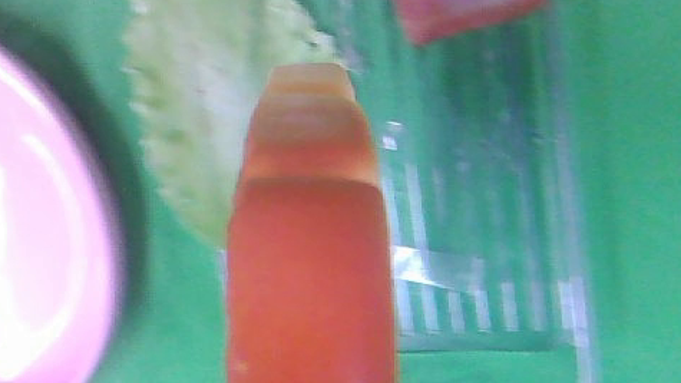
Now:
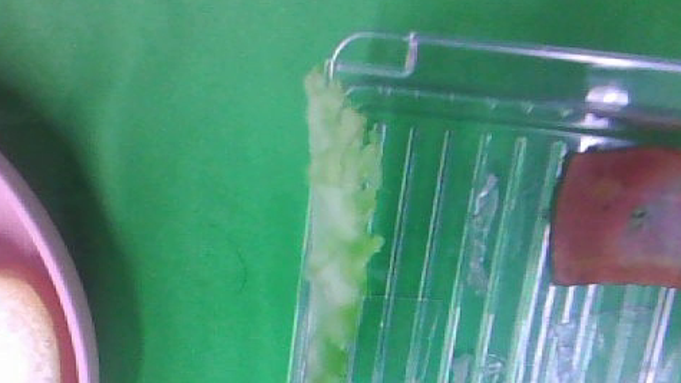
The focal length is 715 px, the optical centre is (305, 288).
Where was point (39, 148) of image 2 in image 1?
[56, 53]
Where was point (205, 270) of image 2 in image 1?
hidden
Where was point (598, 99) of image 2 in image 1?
out of view
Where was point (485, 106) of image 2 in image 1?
out of view
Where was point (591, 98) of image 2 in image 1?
out of view
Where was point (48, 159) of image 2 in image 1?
[63, 60]
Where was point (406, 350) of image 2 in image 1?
hidden
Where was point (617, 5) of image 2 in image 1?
out of view
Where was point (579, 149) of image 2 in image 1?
out of view
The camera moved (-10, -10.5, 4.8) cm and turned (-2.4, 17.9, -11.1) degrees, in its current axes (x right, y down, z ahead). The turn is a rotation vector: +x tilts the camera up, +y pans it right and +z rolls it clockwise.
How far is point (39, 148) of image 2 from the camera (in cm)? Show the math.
Match in image 1: (56, 53)
Lens distortion: small
Without the rotation = (56, 53) rotated by (2.4, -17.9, 11.1) degrees = (-174, -101)
Shift in y = -101 − 148 = -249 px
Pixels from centre = -101 − 288 = -389 px
Depth = (focal length × move down − pixels from centre × move ahead) ÷ shift = (715 × (-10.5) − (-389) × 4.8) ÷ (-249) = (-7507.5 − (-1867.2)) ÷ (-249) = -5640.3 ÷ (-249) = 22.7 cm
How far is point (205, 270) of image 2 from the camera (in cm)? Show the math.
Match in image 1: hidden, so can't triangulate
Depth by eye ≈ 23.7 cm
